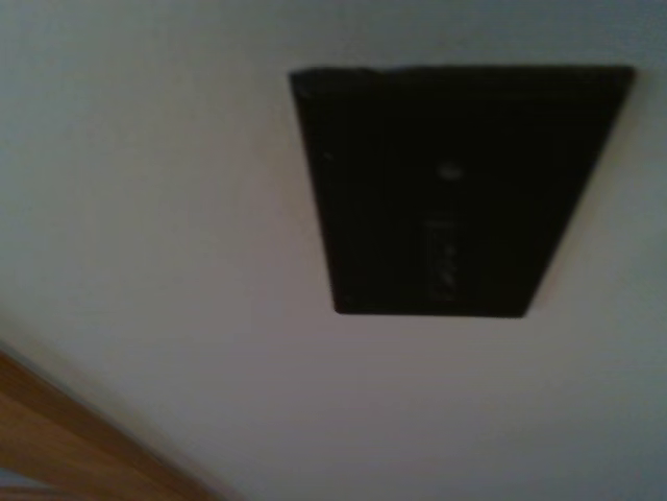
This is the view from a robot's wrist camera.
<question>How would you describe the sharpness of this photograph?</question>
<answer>Blurry and lacking fine detail</answer>
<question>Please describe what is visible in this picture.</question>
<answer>A dark, flat panel with straight edges is seen against a plain pale surface, with a strip of brown wood in the lower left corner.</answer>
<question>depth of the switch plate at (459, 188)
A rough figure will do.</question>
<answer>6 inches</answer>
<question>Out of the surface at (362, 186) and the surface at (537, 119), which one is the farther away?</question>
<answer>the surface at (362, 186)</answer>
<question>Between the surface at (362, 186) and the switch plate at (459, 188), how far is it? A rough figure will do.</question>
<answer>1 inch</answer>
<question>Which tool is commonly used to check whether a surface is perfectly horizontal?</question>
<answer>A spirit level</answer>
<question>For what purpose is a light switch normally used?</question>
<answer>Turning lights on and off</answer>
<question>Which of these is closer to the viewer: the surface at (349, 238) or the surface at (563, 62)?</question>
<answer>the surface at (563, 62)</answer>
